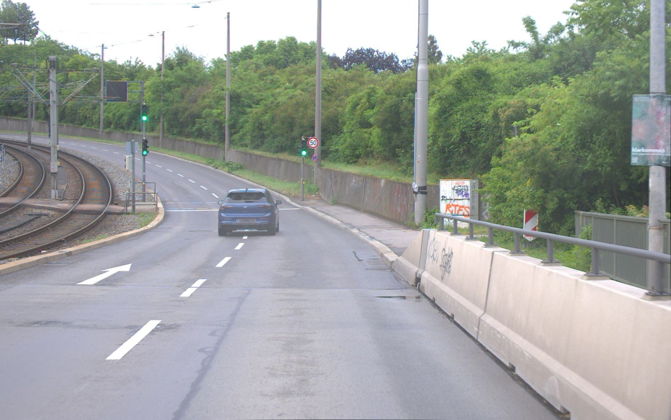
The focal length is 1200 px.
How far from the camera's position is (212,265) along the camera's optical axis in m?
22.6

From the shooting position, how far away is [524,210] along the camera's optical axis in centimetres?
2638

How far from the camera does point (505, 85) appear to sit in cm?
3987

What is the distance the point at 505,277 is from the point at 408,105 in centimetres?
3732

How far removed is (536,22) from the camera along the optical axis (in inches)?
1652

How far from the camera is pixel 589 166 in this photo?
78.7 feet

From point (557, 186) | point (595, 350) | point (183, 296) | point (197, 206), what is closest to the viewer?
point (595, 350)

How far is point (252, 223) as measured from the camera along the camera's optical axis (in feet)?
116

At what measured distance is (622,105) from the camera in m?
23.5

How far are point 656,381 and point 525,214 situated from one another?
65.2 feet

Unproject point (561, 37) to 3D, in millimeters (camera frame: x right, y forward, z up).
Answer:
(8026, 42167, 5854)

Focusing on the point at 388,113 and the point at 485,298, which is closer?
the point at 485,298

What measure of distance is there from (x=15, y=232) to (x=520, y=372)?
1199 inches

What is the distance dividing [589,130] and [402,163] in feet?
101

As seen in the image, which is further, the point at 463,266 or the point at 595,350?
the point at 463,266

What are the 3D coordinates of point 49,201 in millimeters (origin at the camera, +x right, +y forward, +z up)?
(-12894, 54366, 178)

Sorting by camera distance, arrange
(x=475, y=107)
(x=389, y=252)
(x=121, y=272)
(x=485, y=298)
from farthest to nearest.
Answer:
(x=475, y=107) > (x=389, y=252) > (x=121, y=272) > (x=485, y=298)

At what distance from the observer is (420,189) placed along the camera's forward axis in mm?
39831

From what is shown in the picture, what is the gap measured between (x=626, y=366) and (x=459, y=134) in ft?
111

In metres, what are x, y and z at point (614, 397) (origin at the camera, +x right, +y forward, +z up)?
(1.67, 7.09, -1.13)

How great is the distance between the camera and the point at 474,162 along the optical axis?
135 ft

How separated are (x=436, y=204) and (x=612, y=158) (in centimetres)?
1429
